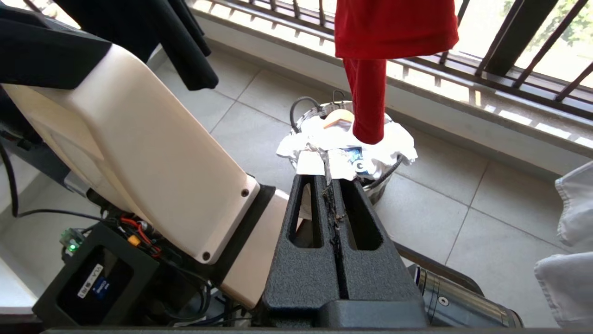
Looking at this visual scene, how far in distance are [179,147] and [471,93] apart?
1077 mm

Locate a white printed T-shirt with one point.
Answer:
(343, 148)

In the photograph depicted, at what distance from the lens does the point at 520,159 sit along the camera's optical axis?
3.730 ft

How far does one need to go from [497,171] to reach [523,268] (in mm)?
371

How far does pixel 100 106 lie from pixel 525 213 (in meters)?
1.345

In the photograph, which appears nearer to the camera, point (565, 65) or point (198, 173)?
point (198, 173)

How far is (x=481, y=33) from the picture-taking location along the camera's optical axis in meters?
0.960

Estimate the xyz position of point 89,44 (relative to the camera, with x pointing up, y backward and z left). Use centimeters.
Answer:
(7.9, -19.0, 13.7)

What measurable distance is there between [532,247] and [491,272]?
0.173 metres

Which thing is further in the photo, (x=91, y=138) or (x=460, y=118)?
(x=460, y=118)

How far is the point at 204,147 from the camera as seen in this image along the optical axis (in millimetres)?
294

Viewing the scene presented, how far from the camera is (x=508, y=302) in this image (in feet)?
3.301

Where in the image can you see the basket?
[315, 111]

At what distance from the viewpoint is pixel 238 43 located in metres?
1.552

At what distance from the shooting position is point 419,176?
1251 mm

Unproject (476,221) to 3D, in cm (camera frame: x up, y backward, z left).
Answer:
(-20.1, -113.2, -66.0)

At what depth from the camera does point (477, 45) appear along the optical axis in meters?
0.999

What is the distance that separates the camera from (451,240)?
1.122 metres

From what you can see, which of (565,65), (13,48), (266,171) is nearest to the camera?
(13,48)
